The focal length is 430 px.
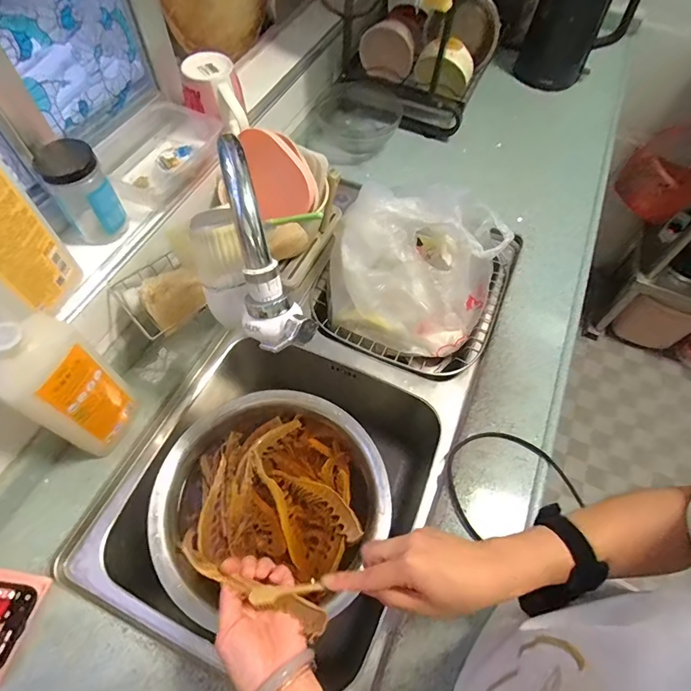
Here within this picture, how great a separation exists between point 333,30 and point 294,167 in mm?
413

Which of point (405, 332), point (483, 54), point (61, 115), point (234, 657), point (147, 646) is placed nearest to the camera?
point (234, 657)

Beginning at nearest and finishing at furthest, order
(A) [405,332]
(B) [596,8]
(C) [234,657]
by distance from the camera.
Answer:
(C) [234,657]
(A) [405,332]
(B) [596,8]

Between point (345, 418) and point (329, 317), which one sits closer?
point (345, 418)

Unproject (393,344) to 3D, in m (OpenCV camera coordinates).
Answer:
(0.076, -0.001, 0.690)

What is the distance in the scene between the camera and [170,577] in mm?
507

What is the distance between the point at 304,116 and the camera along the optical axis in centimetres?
86.7

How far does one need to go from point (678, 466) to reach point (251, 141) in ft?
5.19

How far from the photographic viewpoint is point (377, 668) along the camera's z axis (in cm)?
46.2

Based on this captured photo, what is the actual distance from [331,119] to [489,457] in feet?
2.21

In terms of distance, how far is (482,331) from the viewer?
0.71 metres

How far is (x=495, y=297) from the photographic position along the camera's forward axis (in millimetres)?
742

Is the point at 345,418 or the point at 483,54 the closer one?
the point at 345,418

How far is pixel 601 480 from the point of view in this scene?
1.36m

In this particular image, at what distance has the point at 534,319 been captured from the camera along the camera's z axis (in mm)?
682

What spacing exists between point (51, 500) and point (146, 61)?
60.6 cm

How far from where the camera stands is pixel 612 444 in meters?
1.43

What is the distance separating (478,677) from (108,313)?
1.912ft

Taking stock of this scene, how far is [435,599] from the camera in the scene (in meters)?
0.34

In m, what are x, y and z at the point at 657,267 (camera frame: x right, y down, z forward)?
(0.950, -0.239, 1.319)

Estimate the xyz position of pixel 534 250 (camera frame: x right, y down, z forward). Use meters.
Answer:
(0.330, -0.166, 0.754)

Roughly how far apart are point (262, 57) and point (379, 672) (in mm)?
975
